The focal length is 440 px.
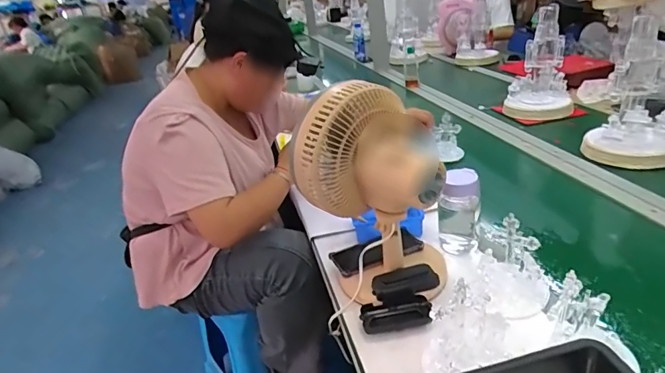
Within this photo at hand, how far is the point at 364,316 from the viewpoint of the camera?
2.296ft

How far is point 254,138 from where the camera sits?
119.4 cm

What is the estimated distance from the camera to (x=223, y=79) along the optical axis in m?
1.007

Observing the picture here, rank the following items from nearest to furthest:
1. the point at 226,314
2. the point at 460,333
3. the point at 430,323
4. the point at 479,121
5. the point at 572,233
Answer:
the point at 460,333 → the point at 430,323 → the point at 572,233 → the point at 226,314 → the point at 479,121

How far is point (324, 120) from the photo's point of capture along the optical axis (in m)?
0.671

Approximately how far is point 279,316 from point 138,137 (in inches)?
20.36

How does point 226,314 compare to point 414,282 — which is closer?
point 414,282

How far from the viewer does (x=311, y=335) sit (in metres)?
1.070

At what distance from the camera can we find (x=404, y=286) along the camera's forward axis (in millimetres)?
727

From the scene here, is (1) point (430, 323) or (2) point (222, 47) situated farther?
(2) point (222, 47)

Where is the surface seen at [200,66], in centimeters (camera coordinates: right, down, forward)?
(-31.4, -28.7, 104.5)

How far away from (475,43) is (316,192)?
1863mm

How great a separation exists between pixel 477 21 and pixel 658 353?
198.9 centimetres

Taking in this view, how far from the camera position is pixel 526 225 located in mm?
903

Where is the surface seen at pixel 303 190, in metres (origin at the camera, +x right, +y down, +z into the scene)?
(-0.048, 0.006, 0.722)

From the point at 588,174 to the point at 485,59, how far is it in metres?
1.356

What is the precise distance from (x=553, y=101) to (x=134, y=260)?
1.399 meters

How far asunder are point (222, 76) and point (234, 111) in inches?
4.60

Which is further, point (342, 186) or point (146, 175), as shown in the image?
point (146, 175)

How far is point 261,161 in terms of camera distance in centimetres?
113.4

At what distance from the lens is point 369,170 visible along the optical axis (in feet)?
2.319

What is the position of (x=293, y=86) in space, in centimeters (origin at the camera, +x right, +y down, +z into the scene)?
(-19.0, -49.1, 216.1)

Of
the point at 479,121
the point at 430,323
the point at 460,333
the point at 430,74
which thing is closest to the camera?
the point at 460,333
